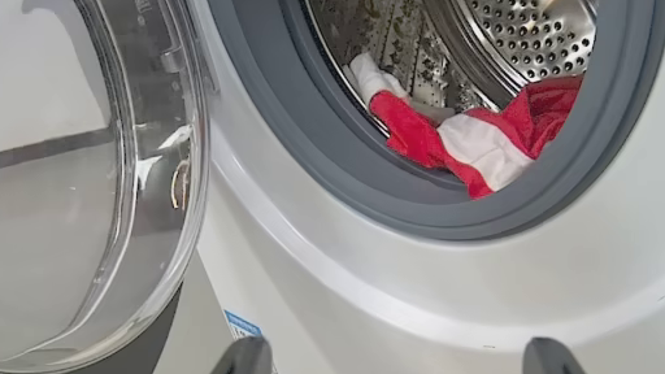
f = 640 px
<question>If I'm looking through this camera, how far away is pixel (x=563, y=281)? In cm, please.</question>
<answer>38.2 cm.</answer>
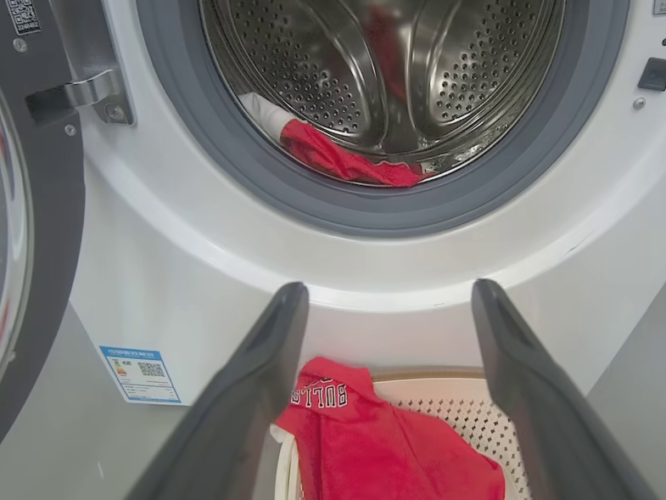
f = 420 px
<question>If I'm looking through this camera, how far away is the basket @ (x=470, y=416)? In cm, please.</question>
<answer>49.5 cm.</answer>
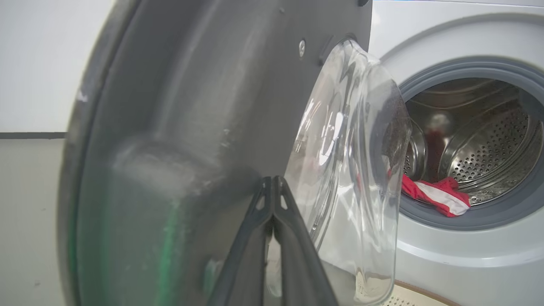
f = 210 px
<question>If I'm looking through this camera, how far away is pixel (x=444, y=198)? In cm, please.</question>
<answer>46.5 cm.</answer>
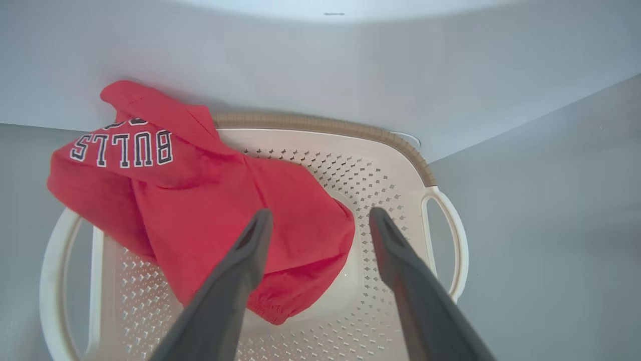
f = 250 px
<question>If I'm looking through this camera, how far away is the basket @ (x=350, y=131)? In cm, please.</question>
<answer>23.9 cm.</answer>
